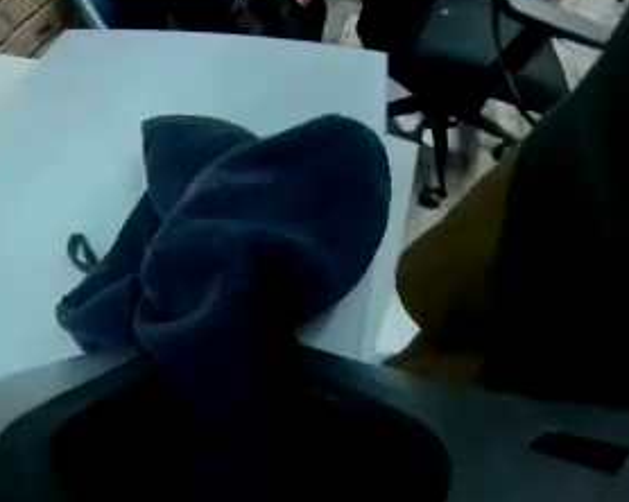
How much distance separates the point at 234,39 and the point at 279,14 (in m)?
0.286

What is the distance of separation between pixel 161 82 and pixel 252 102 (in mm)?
55

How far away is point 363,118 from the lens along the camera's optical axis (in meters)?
0.164

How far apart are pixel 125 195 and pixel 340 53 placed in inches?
5.55

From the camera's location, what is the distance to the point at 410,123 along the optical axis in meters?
1.217

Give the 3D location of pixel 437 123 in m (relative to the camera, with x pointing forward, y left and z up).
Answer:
(0.987, -0.376, 0.358)

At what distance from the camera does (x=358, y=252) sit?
0.123 metres

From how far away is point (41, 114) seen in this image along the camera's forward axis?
5.69 inches

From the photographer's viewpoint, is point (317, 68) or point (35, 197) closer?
point (35, 197)

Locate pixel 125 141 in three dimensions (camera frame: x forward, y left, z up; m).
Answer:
(0.146, 0.093, 0.054)

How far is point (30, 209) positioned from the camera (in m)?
0.129

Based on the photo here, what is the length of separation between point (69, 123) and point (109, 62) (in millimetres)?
51

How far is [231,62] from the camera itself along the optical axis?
0.168 m

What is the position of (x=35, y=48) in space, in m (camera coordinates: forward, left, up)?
(0.375, 0.453, 0.335)

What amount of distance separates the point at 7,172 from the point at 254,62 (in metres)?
0.155

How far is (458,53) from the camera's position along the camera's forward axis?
71.6cm

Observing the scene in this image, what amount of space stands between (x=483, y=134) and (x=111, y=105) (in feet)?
4.472

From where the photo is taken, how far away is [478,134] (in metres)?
1.236

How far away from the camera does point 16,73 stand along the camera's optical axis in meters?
0.226
